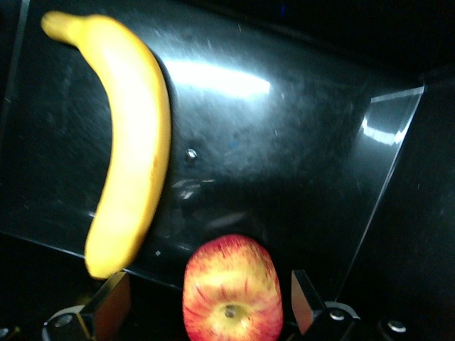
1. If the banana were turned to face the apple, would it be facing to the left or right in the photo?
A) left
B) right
B
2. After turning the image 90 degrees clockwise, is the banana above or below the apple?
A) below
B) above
B
